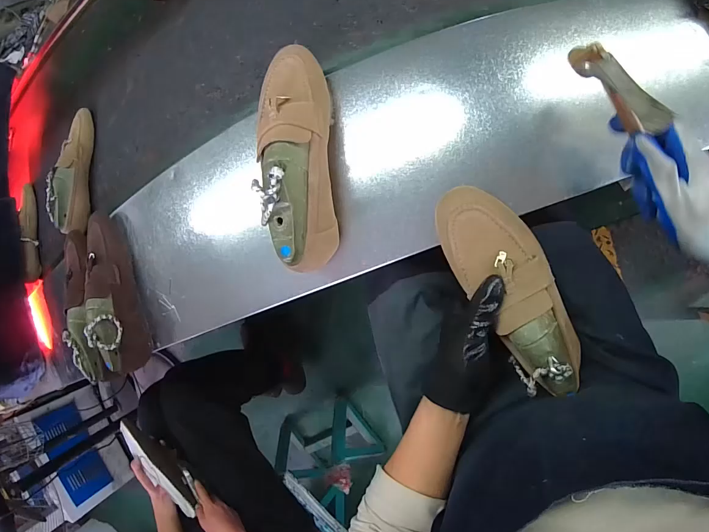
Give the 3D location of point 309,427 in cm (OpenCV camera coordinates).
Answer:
(-18.1, 55.5, 122.5)

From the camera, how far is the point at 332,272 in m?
0.415

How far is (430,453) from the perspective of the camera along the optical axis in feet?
1.135

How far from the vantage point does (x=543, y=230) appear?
37.9 cm

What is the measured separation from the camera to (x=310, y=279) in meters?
0.425

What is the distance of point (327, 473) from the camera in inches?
35.13

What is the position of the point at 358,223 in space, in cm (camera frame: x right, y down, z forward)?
(0.4, -4.4, 39.6)

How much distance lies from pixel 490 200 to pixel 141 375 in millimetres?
1591

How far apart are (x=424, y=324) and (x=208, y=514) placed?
0.538 meters

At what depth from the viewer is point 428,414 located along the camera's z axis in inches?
14.00

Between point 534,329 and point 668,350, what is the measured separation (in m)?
0.962

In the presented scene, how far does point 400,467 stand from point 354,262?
0.740 feet

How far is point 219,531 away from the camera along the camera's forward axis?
19.95 inches

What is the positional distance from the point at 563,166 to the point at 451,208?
0.128 m

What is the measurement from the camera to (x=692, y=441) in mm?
164

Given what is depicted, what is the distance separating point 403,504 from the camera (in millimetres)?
334

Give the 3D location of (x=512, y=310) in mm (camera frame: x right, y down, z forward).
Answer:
(140, 42, 315)
